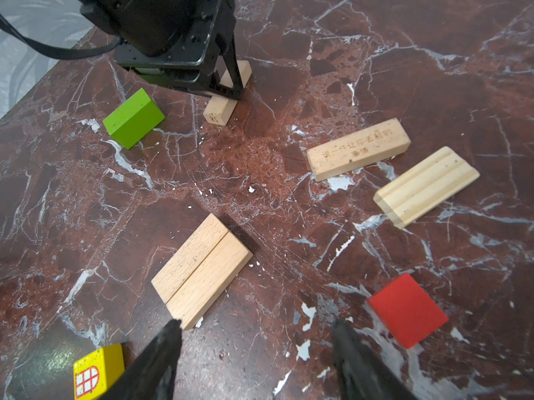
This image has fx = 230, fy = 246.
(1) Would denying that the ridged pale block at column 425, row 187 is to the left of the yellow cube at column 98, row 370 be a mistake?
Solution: No
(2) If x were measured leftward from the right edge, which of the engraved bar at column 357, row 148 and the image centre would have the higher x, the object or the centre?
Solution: The centre
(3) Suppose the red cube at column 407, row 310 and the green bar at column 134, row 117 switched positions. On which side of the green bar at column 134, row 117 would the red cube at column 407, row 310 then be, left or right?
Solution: Left
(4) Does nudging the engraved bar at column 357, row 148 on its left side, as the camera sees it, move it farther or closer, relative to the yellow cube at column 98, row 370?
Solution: Farther
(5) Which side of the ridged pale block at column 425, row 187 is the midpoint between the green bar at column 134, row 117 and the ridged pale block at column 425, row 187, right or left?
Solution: Left
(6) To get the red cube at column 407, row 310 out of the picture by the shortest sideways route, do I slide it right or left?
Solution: Right
